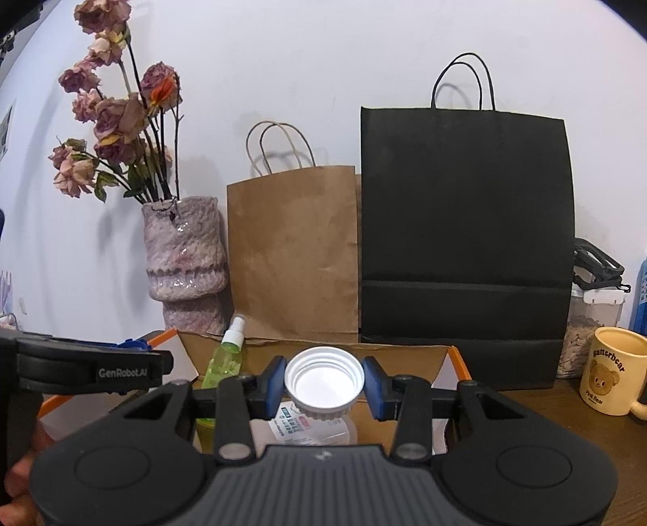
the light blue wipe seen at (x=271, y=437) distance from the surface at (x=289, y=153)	No light blue wipe in view.
